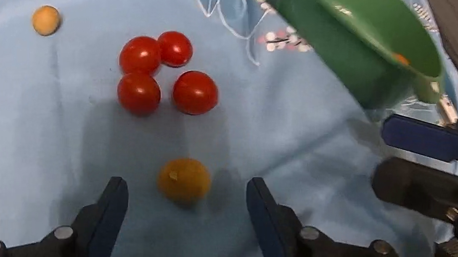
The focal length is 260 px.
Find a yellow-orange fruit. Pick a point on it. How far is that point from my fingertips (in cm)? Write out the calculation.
Where the fingertips would meet: pixel (191, 185), depth ≈ 13.1 cm
Yellow-orange fruit: pixel (184, 182), depth ≈ 12.9 cm
Forward = object depth - fingertip depth = 12.9 - 13.1 = -0.2 cm
Right of the fingertips ≈ -0.3 cm
Down from the fingertips ≈ -0.2 cm
Distance = √(forward² + right² + down²) = √((-0.2)² + (-0.3)² + (-0.2)²) = 0.4 cm
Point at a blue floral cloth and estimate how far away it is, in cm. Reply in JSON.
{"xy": [22, 104], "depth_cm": 15.6}
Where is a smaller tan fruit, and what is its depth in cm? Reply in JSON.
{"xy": [46, 21], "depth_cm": 18.2}
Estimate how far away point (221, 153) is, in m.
0.160
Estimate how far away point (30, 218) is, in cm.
11.9
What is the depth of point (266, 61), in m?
0.199
